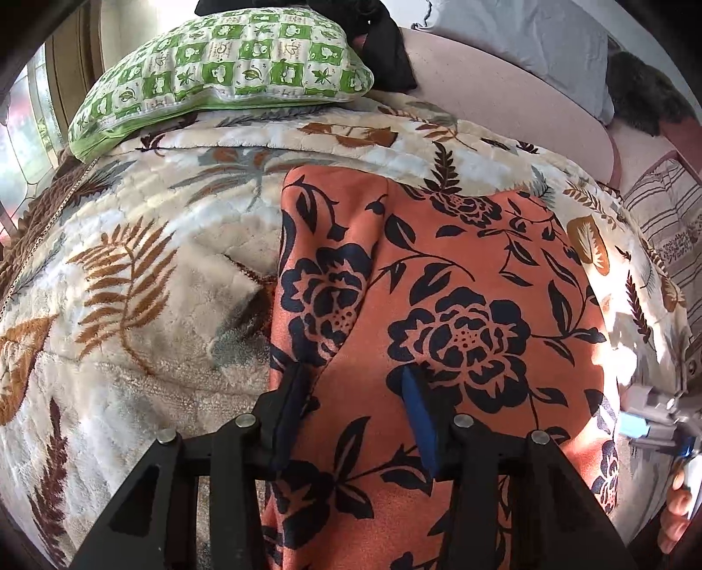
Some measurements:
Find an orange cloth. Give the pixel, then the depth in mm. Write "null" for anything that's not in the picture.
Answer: x=461, y=329, 123 millimeters
